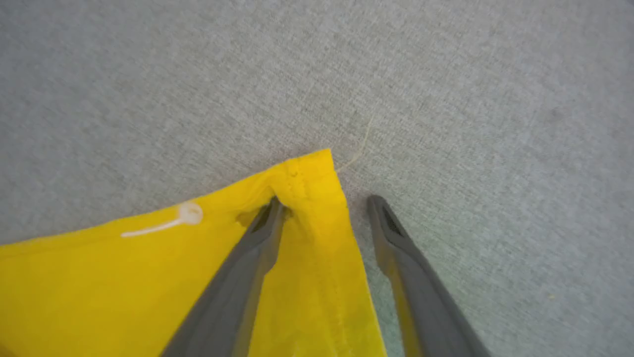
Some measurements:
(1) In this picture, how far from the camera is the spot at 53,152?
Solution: The camera is 9.3 centimeters from the spot at 53,152.
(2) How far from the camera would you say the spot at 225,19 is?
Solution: The depth is 9.7 centimeters.
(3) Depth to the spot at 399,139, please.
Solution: 9.9 centimeters.
